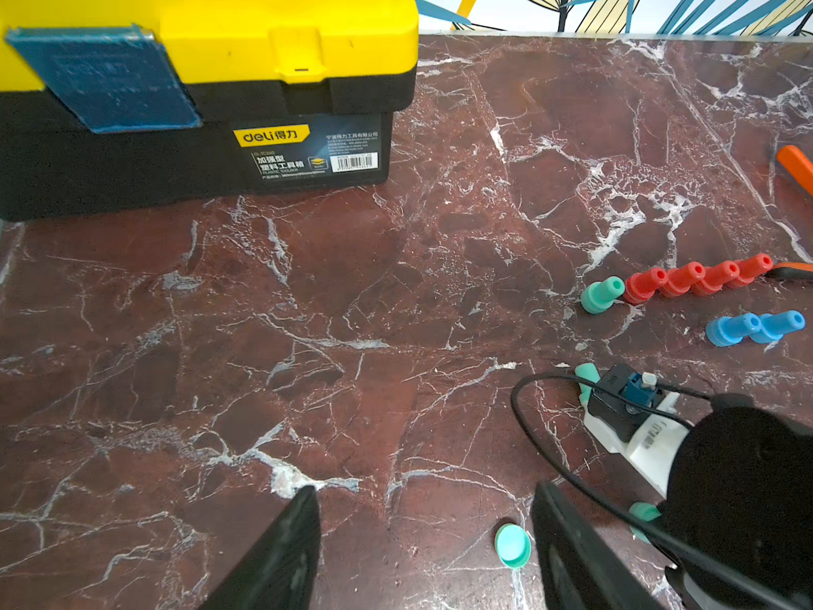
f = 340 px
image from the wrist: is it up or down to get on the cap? Down
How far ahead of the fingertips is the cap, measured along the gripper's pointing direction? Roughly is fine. Approx. 93 mm
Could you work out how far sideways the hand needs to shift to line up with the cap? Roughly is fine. Right: 65 mm
